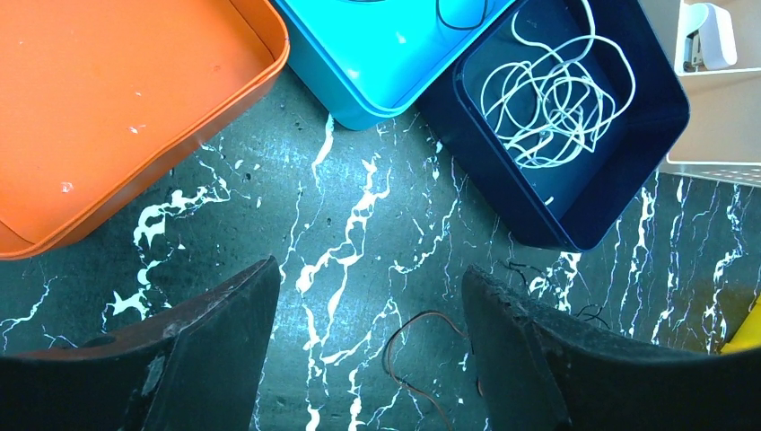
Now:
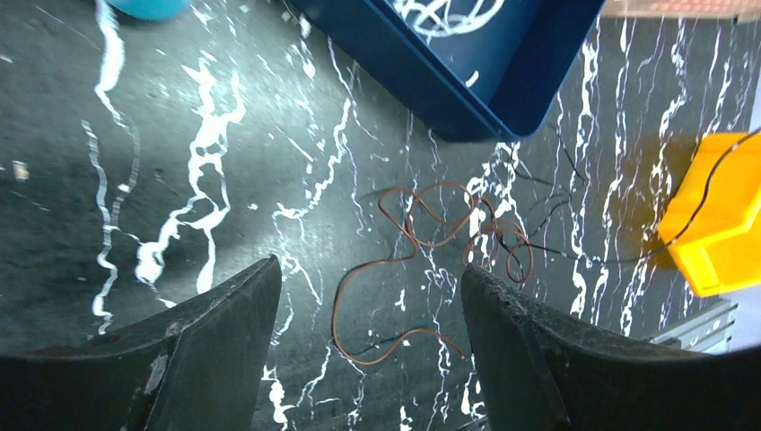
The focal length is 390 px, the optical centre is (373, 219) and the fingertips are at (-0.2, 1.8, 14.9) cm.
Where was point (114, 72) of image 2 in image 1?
[323, 155]
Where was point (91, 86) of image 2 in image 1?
[309, 161]
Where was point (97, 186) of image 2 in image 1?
[293, 221]
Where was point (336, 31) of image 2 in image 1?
[459, 153]
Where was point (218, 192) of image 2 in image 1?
[359, 242]
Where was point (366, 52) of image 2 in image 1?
[476, 170]
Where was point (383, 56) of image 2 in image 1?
[487, 174]
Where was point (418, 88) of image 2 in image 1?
[509, 200]
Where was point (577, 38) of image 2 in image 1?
[634, 186]
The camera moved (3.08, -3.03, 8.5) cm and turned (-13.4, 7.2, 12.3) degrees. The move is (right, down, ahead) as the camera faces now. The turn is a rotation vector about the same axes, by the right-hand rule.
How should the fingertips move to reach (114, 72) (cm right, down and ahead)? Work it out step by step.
Same point in image 1: (323, 155)
Lens distortion: small
Corrected for the turn = (323, 155) rotated by (13.4, -7.2, -12.3) degrees = (243, 72)
Shift in x = 243 − 114 = 129 px
Pixels from centre = 243 − 373 = -130 px
Depth = (focal length × move right − pixels from centre × move ahead) ÷ shift = (390 × 3.08 − (-130) × 8.5) ÷ 129 = (1201.2 − (-1105)) ÷ 129 = 2306.2 ÷ 129 = 17.9 cm
Right of the camera ≈ -12.1 cm
Down from the camera ≈ -6.8 cm
From the fingertips = (right, down, depth) − fingertips = (-12.1, -6.8, 17.9) − (-0.2, 1.8, 14.9) = (-11.9, -8.6, 3.0) cm
Would the fingertips close on that exact spot? no
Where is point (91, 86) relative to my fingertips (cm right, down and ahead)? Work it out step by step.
Same point in image 1: (309, 161)
Lens distortion: small
Corrected for the turn = (309, 161) rotated by (13.4, -7.2, -12.3) degrees = (229, 82)
Shift in x = 229 − 91 = 138 px
Pixels from centre = 229 − 373 = -144 px
Depth = (focal length × move right − pixels from centre × move ahead) ÷ shift = (390 × 3.08 − (-144) × 8.5) ÷ 138 = (1201.2 − (-1224)) ÷ 138 = 2425.2 ÷ 138 = 17.6 cm
Right of the camera ≈ -13.0 cm
Down from the camera ≈ -6.1 cm
From the fingertips = (right, down, depth) − fingertips = (-13.0, -6.1, 17.6) − (-0.2, 1.8, 14.9) = (-12.8, -7.9, 2.7) cm
Would the fingertips close on that exact spot? no
